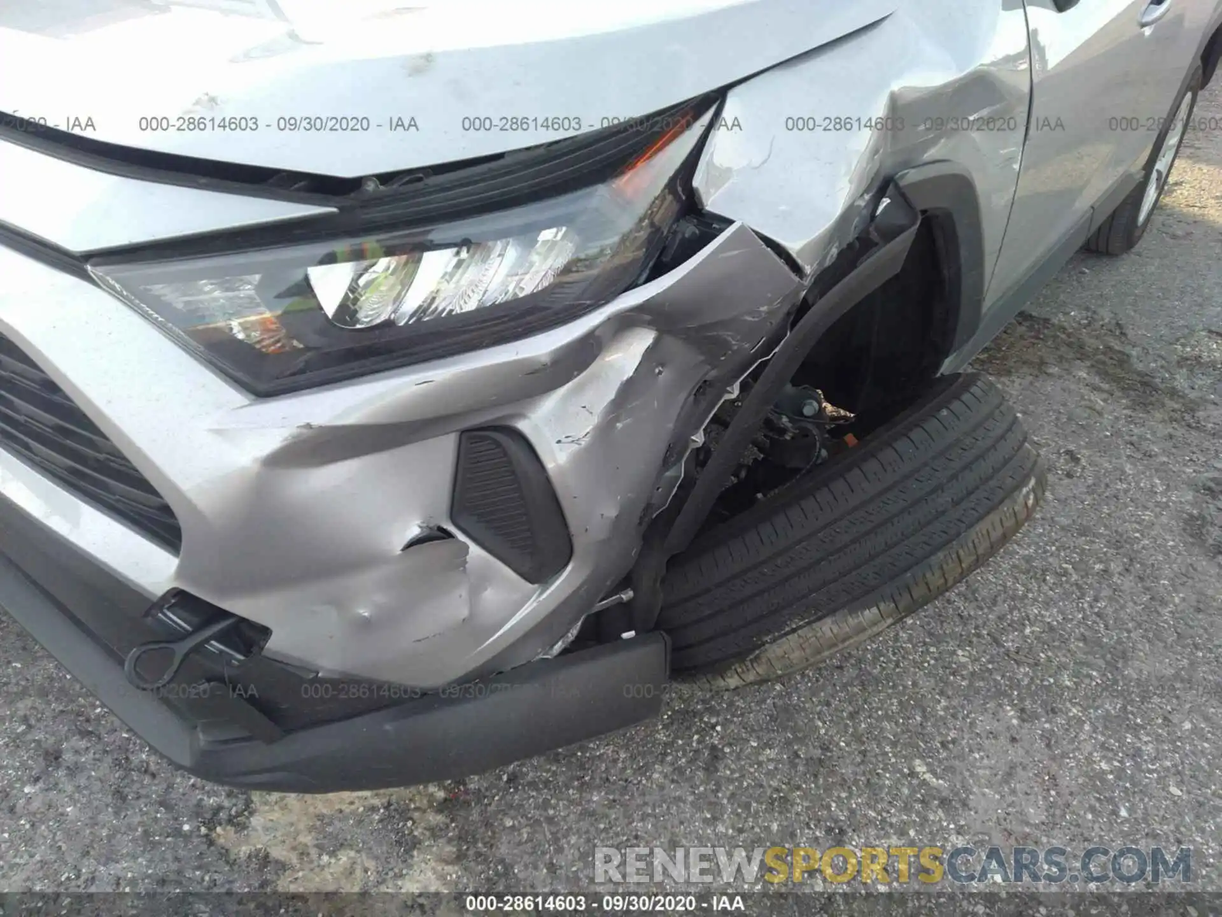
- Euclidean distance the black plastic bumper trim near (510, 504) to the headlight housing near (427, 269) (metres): 0.2
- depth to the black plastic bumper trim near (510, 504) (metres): 1.1
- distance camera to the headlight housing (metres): 1.1
